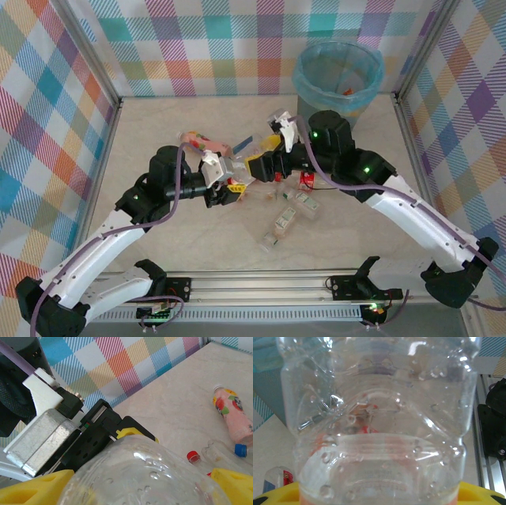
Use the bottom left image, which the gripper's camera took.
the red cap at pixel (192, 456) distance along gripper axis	27.8 centimeters
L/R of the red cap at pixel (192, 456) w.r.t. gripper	right
